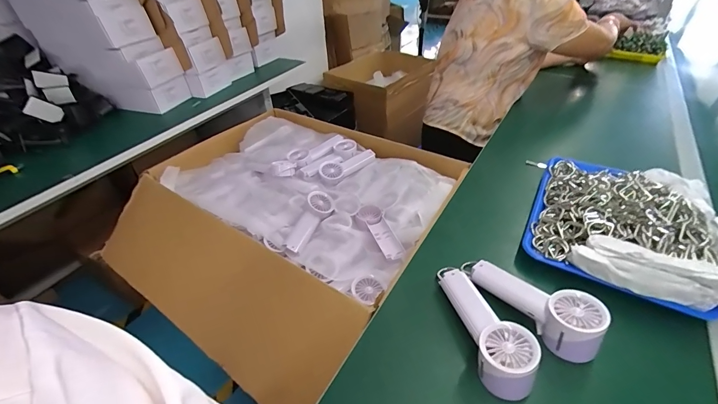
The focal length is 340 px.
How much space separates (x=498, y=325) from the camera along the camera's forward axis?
403 millimetres

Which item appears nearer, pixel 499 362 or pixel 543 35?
pixel 499 362

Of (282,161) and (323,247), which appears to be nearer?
(323,247)

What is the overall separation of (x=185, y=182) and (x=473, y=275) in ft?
2.40

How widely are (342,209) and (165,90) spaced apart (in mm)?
656

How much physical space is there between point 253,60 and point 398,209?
0.88 metres

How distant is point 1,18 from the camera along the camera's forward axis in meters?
0.94

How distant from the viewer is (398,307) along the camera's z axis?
1.667 ft

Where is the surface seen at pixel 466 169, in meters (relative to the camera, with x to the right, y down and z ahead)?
(0.252, -0.077, 0.785)

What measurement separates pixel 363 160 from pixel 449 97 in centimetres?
35.8

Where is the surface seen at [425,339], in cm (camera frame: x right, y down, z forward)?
(9.2, 19.1, 46.7)

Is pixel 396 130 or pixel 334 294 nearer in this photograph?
pixel 334 294

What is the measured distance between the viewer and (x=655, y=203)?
0.52 meters

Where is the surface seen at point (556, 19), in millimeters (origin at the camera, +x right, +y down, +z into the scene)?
(513, -472, 870)

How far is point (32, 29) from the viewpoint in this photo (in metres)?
0.95

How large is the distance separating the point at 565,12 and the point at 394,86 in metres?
0.94

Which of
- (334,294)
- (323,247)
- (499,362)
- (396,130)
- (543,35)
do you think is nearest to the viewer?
(499,362)

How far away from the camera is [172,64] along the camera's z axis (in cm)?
96.5

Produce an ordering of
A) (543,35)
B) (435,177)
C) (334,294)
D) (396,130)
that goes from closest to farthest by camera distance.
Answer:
(334,294) < (435,177) < (543,35) < (396,130)

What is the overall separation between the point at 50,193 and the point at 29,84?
0.45m

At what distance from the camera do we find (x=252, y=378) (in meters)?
0.50

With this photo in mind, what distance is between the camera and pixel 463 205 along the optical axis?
3.262 ft

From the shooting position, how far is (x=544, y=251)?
1.746 ft
